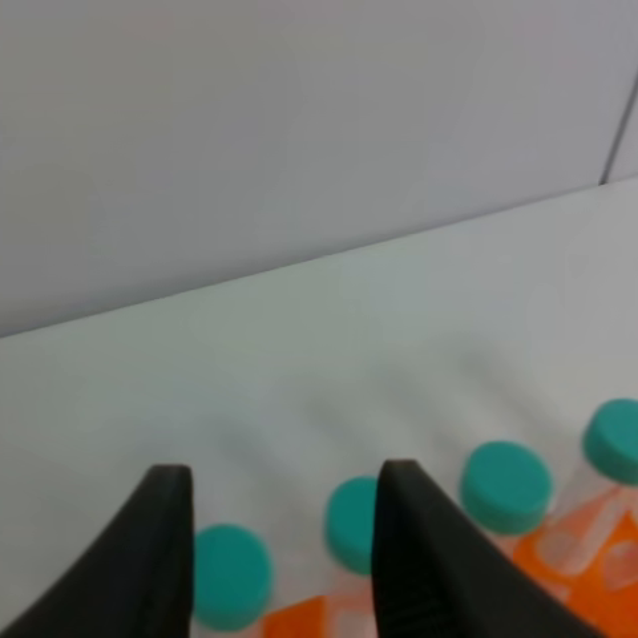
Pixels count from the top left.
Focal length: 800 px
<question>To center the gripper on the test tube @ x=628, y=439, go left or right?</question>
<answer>right</answer>
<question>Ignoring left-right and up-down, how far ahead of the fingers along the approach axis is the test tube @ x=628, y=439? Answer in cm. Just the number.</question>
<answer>7.7</answer>
